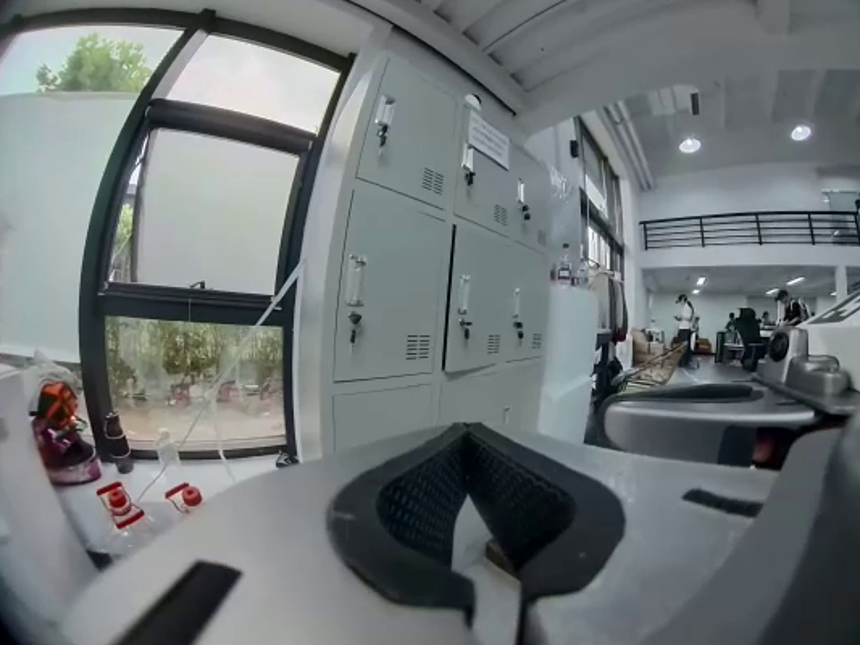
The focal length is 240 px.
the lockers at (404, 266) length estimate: 43.2 centimeters
